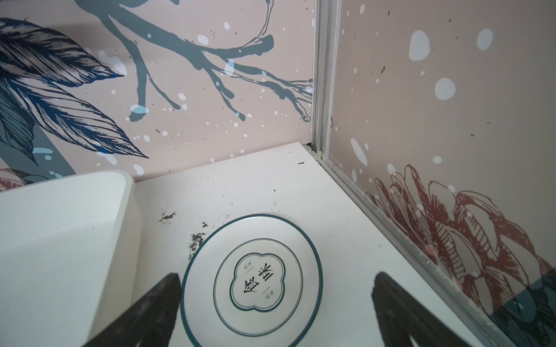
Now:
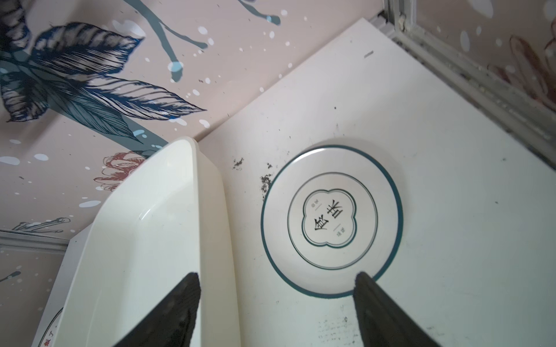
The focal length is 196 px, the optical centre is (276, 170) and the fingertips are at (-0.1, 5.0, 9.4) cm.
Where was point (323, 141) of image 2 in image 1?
[262, 212]
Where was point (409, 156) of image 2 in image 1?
[326, 236]
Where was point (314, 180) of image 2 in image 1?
[249, 243]
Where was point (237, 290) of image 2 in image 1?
out of view
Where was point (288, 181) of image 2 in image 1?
[223, 241]
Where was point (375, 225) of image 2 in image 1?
[300, 290]
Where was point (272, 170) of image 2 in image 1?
[207, 229]
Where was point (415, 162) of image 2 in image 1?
[331, 242]
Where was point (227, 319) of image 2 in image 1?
out of view
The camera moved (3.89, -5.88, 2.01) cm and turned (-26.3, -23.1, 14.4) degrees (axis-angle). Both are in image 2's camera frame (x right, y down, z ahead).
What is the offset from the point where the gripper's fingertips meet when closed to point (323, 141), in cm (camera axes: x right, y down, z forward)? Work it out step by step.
Match in image 1: (262, 212)
Lens distortion: small, but non-square pixels can throw off triangulation
Estimated depth ≈ 30.9 cm
Right of the camera ≈ 7.4 cm
Down from the camera ≈ -4.2 cm
Offset = (right, down, depth) - fingertips = (7.4, -4.2, 30.9) - (-0.1, 5.0, 9.4) = (7.5, -9.2, 21.5) cm
Between the fingers? no
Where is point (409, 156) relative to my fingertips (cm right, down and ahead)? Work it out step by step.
Match in image 1: (326, 236)
Lens distortion: small, but non-square pixels can throw off triangulation
Estimated depth ≈ 23.6 cm
Right of the camera ≈ 16.0 cm
Down from the camera ≈ -1.5 cm
Offset = (right, down, depth) - fingertips = (16.0, -1.5, 23.6) - (-0.1, 5.0, 9.4) = (16.1, -6.5, 14.2) cm
Between the fingers? no
